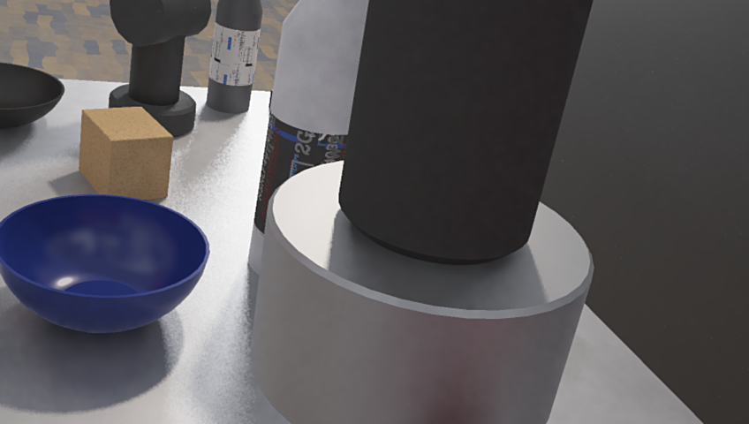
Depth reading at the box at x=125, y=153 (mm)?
870 mm

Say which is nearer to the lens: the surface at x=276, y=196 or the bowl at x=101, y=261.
the surface at x=276, y=196

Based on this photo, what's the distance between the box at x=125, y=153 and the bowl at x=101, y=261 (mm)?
146 mm

